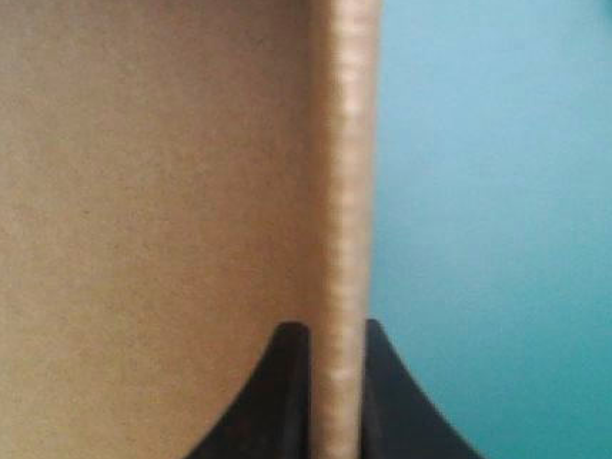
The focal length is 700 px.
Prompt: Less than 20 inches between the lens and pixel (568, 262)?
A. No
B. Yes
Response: B. Yes

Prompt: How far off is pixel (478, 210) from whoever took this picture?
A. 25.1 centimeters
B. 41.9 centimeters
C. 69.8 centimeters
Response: A. 25.1 centimeters

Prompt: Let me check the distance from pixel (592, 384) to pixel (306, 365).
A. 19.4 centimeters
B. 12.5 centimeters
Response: A. 19.4 centimeters

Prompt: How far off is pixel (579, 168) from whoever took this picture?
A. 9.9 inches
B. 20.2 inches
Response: A. 9.9 inches

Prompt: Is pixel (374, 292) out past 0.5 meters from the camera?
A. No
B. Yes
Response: A. No

